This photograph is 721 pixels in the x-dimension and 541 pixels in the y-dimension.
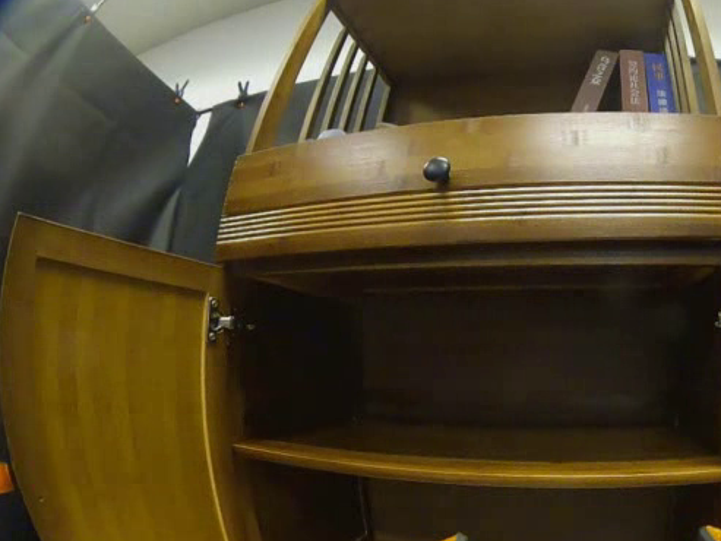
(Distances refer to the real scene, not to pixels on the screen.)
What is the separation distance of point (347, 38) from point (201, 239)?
0.729 meters

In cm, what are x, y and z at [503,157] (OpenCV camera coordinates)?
(13.2, -12.8, 43.1)

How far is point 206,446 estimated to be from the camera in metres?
0.496

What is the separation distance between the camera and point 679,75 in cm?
54.5

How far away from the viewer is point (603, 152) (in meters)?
0.387

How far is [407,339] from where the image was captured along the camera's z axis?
86.9 cm

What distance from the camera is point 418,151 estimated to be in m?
0.476

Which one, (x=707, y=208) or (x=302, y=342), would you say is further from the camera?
(x=302, y=342)

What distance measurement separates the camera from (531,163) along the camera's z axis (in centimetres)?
41.6

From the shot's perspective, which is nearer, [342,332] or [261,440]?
[261,440]

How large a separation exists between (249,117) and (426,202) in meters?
1.186

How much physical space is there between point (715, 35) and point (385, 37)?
186.5cm

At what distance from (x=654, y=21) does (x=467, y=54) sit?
39.7cm

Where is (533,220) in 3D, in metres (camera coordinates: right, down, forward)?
(0.151, -0.053, 0.395)

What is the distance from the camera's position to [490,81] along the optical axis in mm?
954

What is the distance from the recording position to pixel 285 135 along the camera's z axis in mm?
1318

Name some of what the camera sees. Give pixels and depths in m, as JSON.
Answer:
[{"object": "dark knob", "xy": [438, 170], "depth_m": 0.438}, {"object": "wooden shoe cabinet", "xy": [487, 206], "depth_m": 0.419}]

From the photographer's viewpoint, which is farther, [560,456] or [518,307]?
[518,307]
